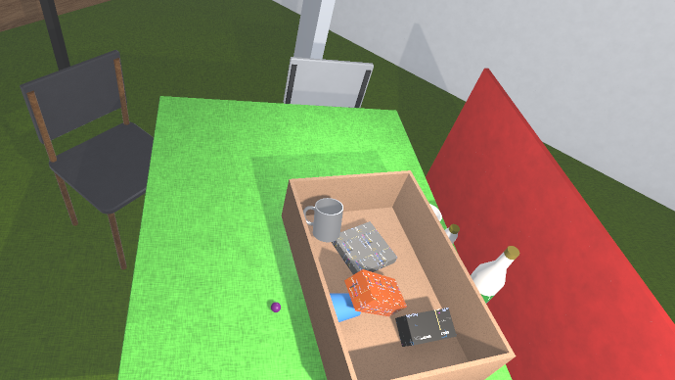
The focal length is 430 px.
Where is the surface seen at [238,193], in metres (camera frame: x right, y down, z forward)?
(-0.325, 0.013, 1.393)

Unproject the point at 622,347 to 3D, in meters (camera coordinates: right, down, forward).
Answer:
(0.766, 0.425, 1.238)

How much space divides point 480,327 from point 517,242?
0.61 meters

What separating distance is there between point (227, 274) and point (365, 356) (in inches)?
16.79

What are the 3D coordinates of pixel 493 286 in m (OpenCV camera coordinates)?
(0.391, 0.244, 1.132)

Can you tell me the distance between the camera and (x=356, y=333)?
116.1 cm

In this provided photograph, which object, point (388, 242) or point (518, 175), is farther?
point (518, 175)

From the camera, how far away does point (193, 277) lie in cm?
115.7

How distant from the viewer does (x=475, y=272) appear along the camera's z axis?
1161mm

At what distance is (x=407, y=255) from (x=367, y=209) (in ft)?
0.67

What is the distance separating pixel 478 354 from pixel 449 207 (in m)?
1.01

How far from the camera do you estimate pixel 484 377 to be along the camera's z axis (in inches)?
44.27

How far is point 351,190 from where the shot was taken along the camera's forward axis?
53.77 inches

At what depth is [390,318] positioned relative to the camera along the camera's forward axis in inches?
47.83

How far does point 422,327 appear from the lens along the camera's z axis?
3.724 ft

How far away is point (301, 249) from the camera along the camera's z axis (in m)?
1.18

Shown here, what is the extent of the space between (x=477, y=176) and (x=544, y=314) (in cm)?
60.5

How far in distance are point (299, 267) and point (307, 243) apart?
12.2 cm

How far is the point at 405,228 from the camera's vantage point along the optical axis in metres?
1.44
